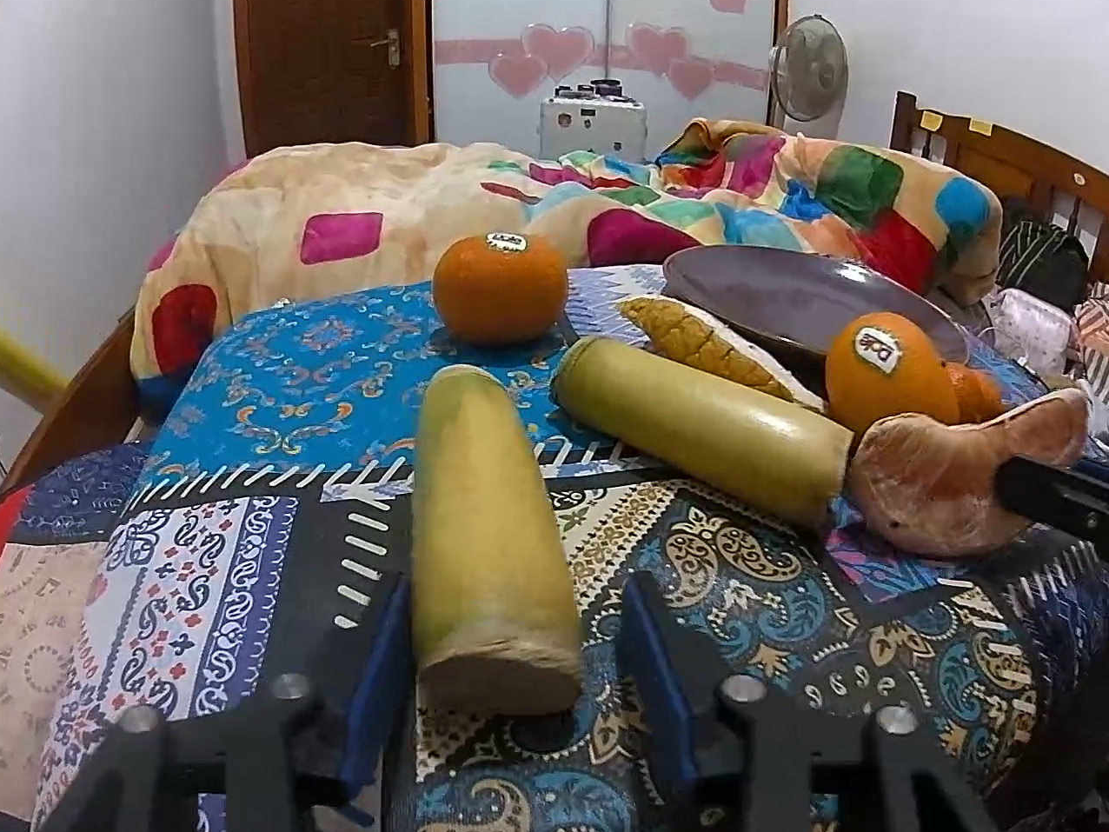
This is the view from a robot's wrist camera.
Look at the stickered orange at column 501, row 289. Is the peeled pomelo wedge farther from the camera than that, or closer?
Closer
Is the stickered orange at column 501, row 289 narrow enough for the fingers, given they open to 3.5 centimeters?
No
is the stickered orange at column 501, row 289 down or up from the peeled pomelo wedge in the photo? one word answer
Up
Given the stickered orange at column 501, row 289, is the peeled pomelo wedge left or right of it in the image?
Right
